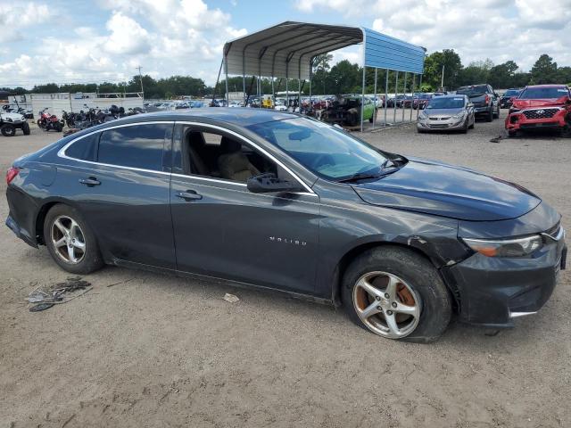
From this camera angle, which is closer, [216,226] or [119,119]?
[216,226]

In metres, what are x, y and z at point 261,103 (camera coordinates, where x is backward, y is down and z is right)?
(-29.03, -6.89, -1.48)

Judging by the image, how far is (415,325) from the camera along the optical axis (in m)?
3.13

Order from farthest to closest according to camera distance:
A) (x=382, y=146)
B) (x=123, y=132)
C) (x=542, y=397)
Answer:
(x=382, y=146) → (x=123, y=132) → (x=542, y=397)

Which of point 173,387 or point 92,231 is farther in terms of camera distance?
point 92,231

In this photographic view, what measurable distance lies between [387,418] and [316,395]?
43 cm

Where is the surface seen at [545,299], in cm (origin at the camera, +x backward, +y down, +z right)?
(-300, 55, 168)

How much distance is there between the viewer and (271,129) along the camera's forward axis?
380 cm

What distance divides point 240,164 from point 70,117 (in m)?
29.6

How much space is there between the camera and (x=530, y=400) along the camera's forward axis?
2.61 metres

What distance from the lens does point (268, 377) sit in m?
2.91

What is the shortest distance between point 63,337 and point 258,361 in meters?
1.52

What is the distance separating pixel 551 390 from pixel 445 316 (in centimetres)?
70

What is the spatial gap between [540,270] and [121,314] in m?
3.10

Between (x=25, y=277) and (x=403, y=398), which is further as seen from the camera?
(x=25, y=277)

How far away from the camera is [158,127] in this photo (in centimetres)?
399

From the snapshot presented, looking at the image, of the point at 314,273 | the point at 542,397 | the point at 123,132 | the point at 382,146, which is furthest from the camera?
the point at 382,146

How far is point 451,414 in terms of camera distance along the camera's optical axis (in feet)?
8.33

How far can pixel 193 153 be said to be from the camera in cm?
388

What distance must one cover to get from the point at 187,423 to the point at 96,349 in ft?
3.67

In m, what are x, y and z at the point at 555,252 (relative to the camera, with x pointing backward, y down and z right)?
(-3.03, 0.25, 1.76)

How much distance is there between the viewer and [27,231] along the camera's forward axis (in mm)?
4715

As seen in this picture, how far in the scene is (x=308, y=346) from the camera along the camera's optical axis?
10.6 ft
